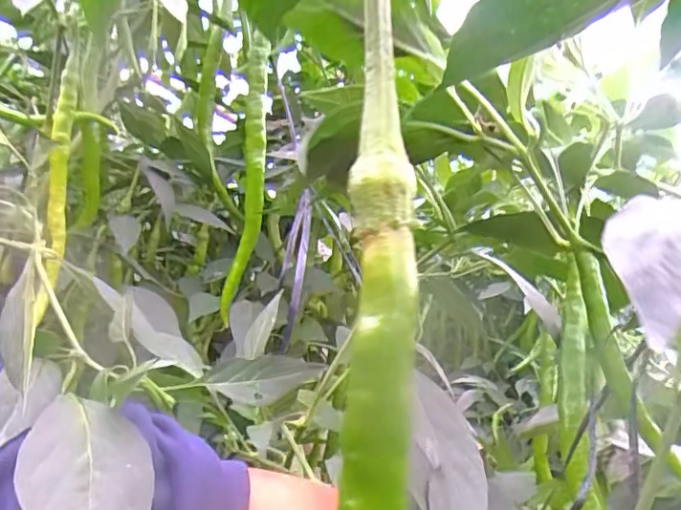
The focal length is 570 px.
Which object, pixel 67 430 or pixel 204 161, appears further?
pixel 204 161

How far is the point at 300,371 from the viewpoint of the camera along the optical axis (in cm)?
30.1

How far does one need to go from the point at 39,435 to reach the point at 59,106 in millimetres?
288

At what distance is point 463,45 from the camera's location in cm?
15.5

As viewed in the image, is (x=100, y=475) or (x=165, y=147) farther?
(x=165, y=147)

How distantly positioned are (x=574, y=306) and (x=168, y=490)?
0.740 feet

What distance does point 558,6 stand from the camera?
14.8 cm

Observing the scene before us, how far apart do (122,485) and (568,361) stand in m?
0.23

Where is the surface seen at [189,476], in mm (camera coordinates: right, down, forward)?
(-60, 89, 228)

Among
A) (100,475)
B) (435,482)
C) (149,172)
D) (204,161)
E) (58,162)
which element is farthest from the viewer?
(204,161)

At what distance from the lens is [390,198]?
0.320 feet

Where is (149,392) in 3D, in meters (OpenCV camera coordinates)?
(-0.087, 0.063, 0.260)

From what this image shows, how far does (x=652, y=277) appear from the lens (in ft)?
0.51

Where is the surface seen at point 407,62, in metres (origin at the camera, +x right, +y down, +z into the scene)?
(0.025, -0.071, 0.210)

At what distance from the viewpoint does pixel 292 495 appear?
25.9cm

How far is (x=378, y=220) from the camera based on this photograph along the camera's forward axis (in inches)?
3.87

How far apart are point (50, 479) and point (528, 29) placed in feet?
0.64

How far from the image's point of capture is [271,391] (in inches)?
11.76

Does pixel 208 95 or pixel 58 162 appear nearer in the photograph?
pixel 58 162

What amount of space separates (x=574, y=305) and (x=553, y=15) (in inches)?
7.87

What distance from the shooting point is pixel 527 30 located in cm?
15.2

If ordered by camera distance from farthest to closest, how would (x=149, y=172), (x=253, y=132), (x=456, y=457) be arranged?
1. (x=149, y=172)
2. (x=253, y=132)
3. (x=456, y=457)

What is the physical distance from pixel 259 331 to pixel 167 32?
0.805 ft
